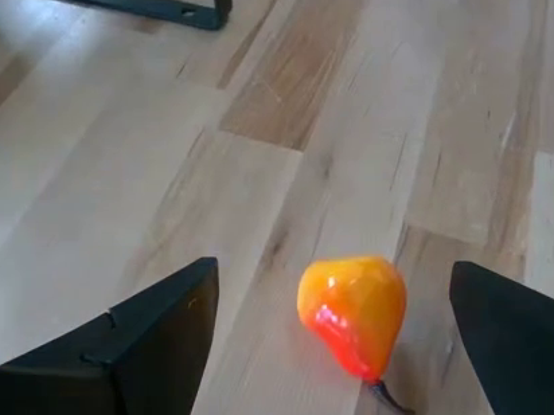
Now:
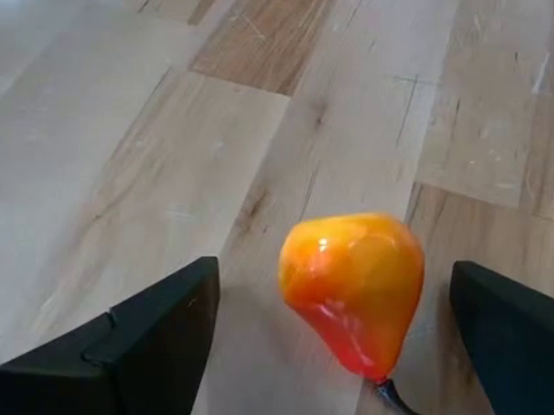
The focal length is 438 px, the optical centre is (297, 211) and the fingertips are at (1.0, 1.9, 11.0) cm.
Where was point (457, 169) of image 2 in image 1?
[438, 213]
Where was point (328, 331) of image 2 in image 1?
[334, 345]
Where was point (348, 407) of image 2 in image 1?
[351, 404]
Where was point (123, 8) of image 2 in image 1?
[164, 75]
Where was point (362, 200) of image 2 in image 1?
[362, 239]
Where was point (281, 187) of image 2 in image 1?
[297, 228]
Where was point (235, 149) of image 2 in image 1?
[259, 197]
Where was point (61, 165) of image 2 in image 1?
[121, 211]
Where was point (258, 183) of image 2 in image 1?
[279, 225]
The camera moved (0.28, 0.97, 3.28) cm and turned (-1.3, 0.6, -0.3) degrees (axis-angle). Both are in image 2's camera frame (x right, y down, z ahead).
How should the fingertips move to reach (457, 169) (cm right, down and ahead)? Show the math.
Same point in image 1: (438, 213)
Lens distortion: small
Corrected for the turn = (438, 213) rotated by (1.3, -0.6, 0.3) degrees = (433, 204)
Disparity in y = 204 − 169 = 35 px
Pixels from centre = 204 − 211 = -7 px
Depth = (focal length × move down − pixels from centre × move ahead) / disparity = (438 × 0.97 − (-7) × 3.28) / 35 = (424.86 − (-22.96)) / 35 = 447.82 / 35 = 12.8 cm
Right of the camera = (x − centre x) × depth / focal length = (457 − 297) × 12.8 / 438 = 4.7 cm
Down from the camera = (y − centre y) × depth / focal length = (169 − 211) × 12.8 / 438 = -1.2 cm
From the fingertips = (right, down, depth) − fingertips = (4.7, -1.2, 12.8) − (1.0, 1.9, 11.0) = (3.7, -3.1, 1.8) cm
Between the fingers? no
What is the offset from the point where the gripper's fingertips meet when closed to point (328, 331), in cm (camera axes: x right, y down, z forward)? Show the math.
Same point in image 1: (334, 345)
Lens distortion: small
Corrected for the turn = (334, 345) rotated by (1.3, -0.6, 0.3) degrees = (328, 334)
Disparity in y = 334 − 331 = 3 px, too small to triangulate
Estimated depth ≈ 9.0 cm
Right of the camera = (x − centre x) × depth / focal length = (328 − 297) × 9.0 / 438 = 0.6 cm
Down from the camera = (y − centre y) × depth / focal length = (331 − 211) × 9.0 / 438 = 2.5 cm
From the fingertips = (right, down, depth) − fingertips = (0.6, 2.5, 9.0) − (1.0, 1.9, 11.0) = (-0.4, 0.6, -2.0) cm
Between the fingers? yes
